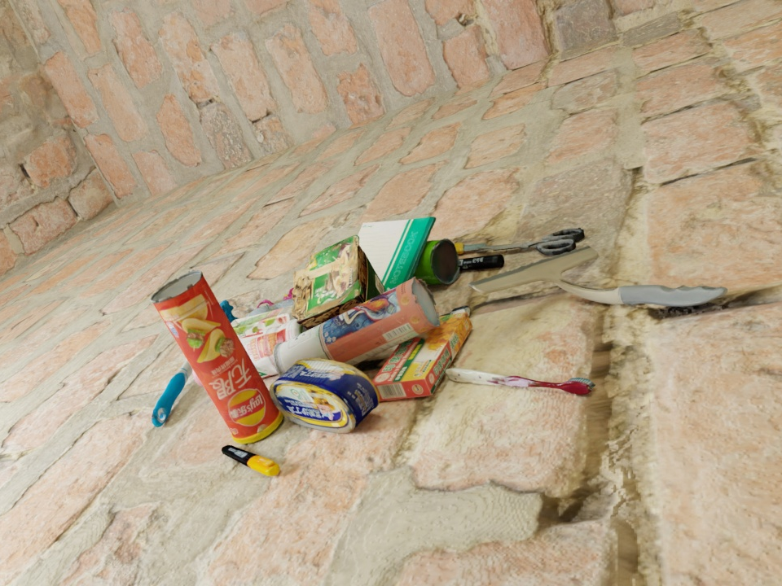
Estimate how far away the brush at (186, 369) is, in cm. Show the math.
Edge pixels: (231, 305), (153, 424)
Physical size across the view ≈ 22.9 cm
Size in the image = √((231 − 153)² + (424 − 305)²) = 142 px
Focal length ≈ 750 px
Depth = focal length × physical size / size in the image = 750 × 22.9 / 142 = 121.0 cm
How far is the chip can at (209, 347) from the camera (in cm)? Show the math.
Edge pixels: (172, 280), (262, 438)
Physical size across the view ≈ 22.4 cm
Size in the image = √((262 − 172)² + (438 − 280)²) = 182 px
Depth = focal length × physical size / size in the image = 750 × 22.4 / 182 = 92.3 cm
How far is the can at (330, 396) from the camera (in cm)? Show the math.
Edge pixels: (273, 383), (376, 406)
Physical size across the view ≈ 12.5 cm
Size in the image = √((376 − 273)² + (406 − 383)²) = 106 px
Depth = focal length × physical size / size in the image = 750 × 12.5 / 106 = 88.4 cm
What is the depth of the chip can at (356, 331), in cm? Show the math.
Edge pixels: (277, 372), (432, 295)
Physical size across the view ≈ 22.0 cm
Size in the image = √((432 − 277)² + (372 − 295)²) = 173 px
Depth = focal length × physical size / size in the image = 750 × 22.0 / 173 = 95.4 cm
